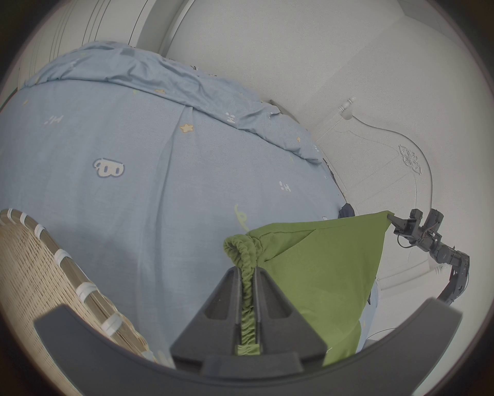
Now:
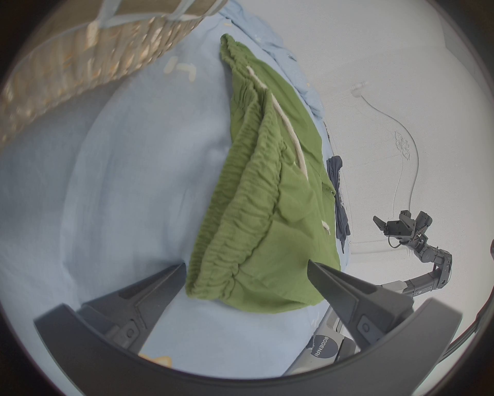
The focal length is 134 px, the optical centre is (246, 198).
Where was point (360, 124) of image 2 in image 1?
[361, 149]
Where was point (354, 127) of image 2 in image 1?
[355, 154]
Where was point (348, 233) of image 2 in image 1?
[374, 278]
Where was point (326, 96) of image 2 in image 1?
[317, 127]
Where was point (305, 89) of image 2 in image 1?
[297, 146]
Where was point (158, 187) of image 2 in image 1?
out of view
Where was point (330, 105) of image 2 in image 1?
[324, 136]
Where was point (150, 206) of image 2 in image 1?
out of view
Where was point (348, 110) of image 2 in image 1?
[344, 137]
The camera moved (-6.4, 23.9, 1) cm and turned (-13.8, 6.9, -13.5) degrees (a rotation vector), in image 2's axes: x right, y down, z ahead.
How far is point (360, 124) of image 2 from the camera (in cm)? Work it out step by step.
In image 1: (361, 149)
Lens distortion: too large to triangulate
Depth by eye ≈ 77.8 cm
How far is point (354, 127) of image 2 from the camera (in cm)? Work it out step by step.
In image 1: (355, 154)
Lens distortion: too large to triangulate
Depth by eye ≈ 81.5 cm
